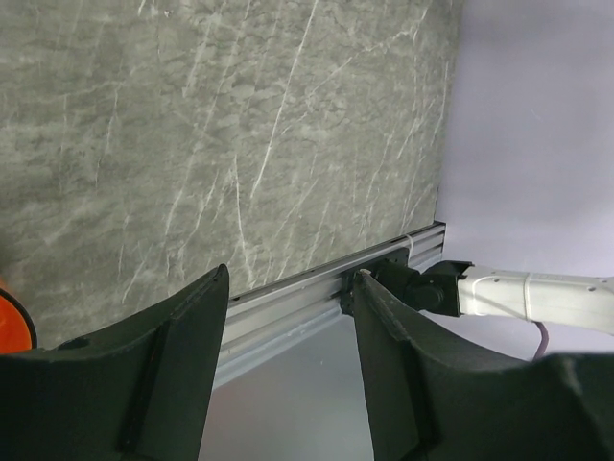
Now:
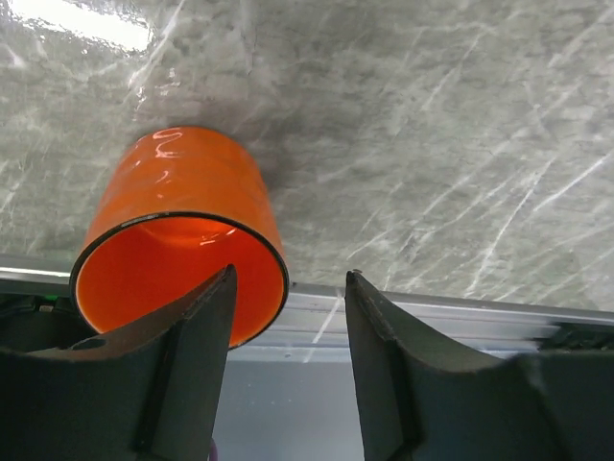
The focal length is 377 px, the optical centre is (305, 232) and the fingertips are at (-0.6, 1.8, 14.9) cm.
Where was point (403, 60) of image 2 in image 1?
[64, 122]
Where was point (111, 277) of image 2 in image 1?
out of view
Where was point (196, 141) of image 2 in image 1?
out of view
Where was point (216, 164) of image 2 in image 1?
out of view
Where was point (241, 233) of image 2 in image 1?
out of view
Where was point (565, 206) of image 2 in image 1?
[271, 185]
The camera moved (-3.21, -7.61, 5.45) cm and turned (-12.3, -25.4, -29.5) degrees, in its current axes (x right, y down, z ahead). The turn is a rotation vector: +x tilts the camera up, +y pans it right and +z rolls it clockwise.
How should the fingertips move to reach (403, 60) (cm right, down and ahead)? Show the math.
In image 1: (64, 122)
Lens distortion: small
With the camera's turn undone = (64, 122) rotated by (12.3, 25.4, 29.5) degrees = (337, -14)
Disparity in y = -14 - 60 = -74 px
Pixels from centre = -14 - 232 = -246 px
Depth = (focal length * move down - pixels from centre * move ahead) / disparity = (377 * (-7.61) - (-246) * 5.45) / (-74) = (-2868.97 - (-1340.7)) / (-74) = -1528.27 / (-74) = 20.7 cm
Right of the camera = (x - centre x) * depth / focal length = (403 - 305) * 20.7 / 377 = 5.4 cm
Down from the camera = (y - centre y) * depth / focal length = (60 - 232) * 20.7 / 377 = -9.4 cm
Offset = (right, down, depth) - fingertips = (5.4, -9.4, 20.7) - (-0.6, 1.8, 14.9) = (6.0, -11.2, 5.8) cm
Between the fingers? no
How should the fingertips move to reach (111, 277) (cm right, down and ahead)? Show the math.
In image 1: out of view, so can't triangulate
Estimated depth ≈ 17.4 cm
Right of the camera = (x - centre x) * depth / focal length = (111 - 305) * 17.4 / 377 = -9.0 cm
Down from the camera = (y - centre y) * depth / focal length = (277 - 232) * 17.4 / 377 = 2.1 cm
Offset = (right, down, depth) - fingertips = (-9.0, 2.1, 17.4) - (-0.6, 1.8, 14.9) = (-8.4, 0.3, 2.5) cm
Between the fingers? no
